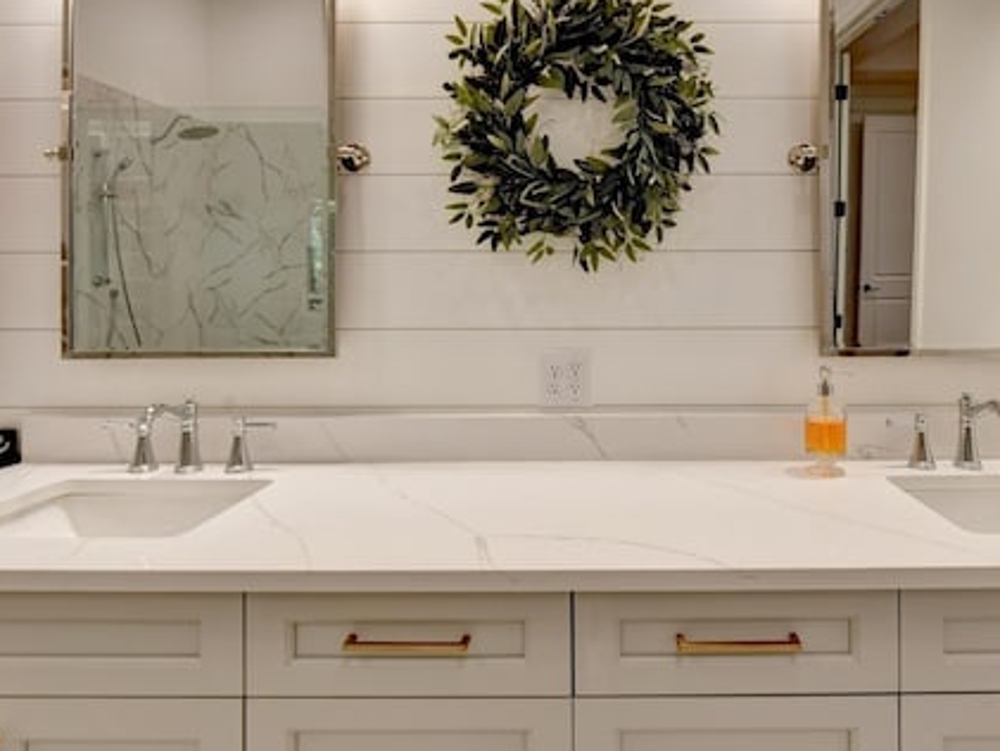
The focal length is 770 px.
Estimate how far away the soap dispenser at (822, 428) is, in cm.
145.5
